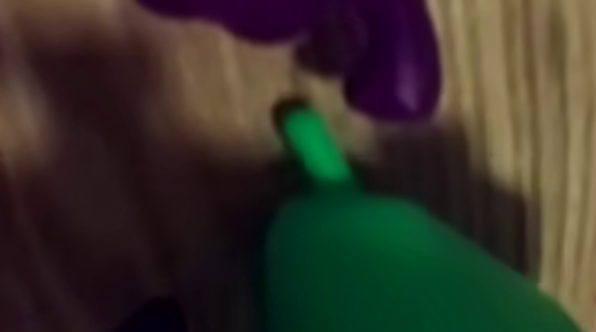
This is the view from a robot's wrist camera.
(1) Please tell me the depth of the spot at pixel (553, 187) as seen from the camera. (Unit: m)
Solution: about 0.164 m
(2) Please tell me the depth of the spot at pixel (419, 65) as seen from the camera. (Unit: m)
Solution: about 0.123 m
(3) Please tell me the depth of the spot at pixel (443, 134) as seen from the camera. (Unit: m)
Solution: about 0.156 m
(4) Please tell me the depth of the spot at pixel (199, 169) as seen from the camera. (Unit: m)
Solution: about 0.150 m
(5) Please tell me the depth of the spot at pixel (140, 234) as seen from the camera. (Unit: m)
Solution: about 0.151 m
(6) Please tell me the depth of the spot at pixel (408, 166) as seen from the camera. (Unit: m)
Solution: about 0.157 m
